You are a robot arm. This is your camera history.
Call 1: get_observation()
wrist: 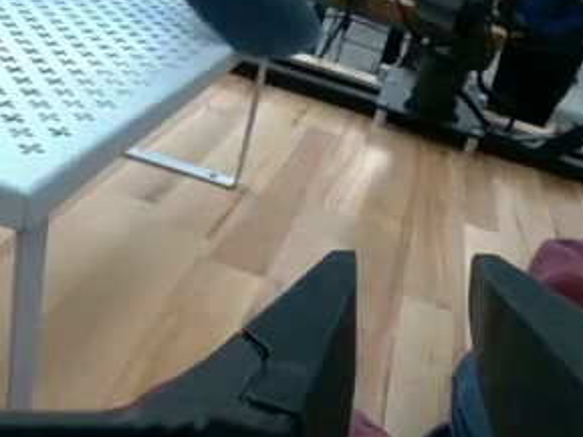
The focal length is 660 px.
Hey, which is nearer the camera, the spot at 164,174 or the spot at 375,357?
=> spot at 375,357
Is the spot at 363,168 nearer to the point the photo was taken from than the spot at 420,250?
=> no
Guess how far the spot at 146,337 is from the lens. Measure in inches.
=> 13.7
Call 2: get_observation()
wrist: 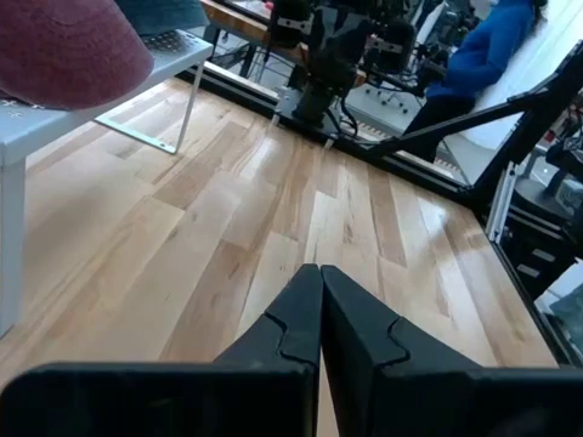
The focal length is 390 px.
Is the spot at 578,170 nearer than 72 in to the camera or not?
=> yes
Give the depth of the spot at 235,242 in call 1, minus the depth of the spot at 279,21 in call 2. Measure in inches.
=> -3.3
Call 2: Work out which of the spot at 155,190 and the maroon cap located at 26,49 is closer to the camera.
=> maroon cap located at 26,49
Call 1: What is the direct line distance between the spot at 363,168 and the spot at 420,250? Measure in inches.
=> 5.5
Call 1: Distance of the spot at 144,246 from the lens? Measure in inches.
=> 16.5
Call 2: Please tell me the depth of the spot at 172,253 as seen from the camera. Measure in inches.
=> 13.6
